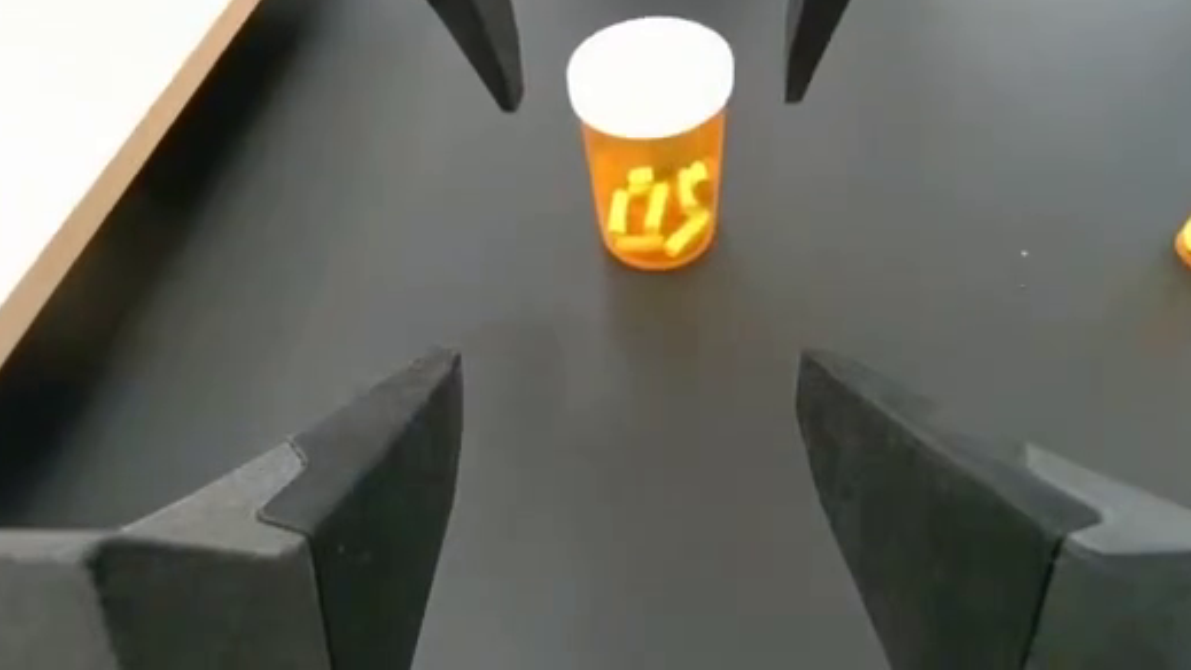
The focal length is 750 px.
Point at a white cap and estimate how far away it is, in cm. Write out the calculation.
Position in the image: (650, 76)
Endpoints: (567, 78), (733, 78)
Apparent size = 733 - 567 = 166 px
Actual size: about 4.5 cm
Depth = focal length * actual size / apparent size = 750 * 4.5 / 166 = 20.3 cm
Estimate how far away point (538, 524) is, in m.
0.195
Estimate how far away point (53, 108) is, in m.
0.267
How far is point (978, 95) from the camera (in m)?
0.272
